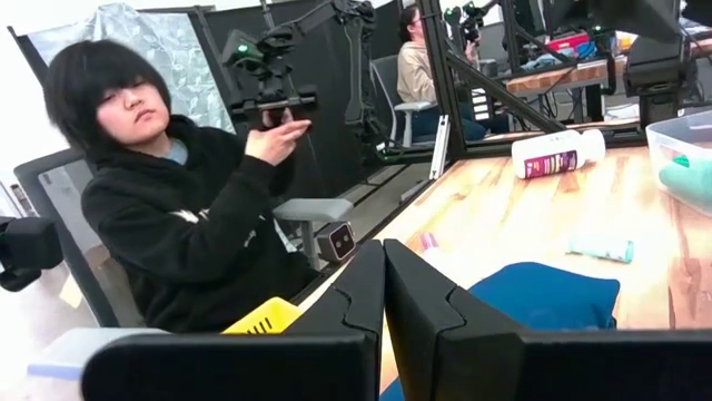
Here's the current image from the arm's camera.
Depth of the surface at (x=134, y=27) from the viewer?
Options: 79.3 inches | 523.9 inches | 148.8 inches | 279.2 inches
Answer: 79.3 inches
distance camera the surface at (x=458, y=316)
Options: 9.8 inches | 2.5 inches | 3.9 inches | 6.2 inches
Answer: 2.5 inches
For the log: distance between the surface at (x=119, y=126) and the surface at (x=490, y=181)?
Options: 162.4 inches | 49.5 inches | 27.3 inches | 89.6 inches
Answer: 27.3 inches
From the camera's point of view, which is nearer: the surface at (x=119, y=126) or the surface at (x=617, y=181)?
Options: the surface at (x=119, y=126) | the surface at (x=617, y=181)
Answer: the surface at (x=617, y=181)
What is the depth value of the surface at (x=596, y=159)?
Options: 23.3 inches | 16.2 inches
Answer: 23.3 inches
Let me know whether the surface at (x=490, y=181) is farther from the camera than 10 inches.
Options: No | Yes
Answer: Yes
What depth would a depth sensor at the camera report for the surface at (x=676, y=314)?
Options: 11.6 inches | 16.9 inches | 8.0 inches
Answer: 11.6 inches
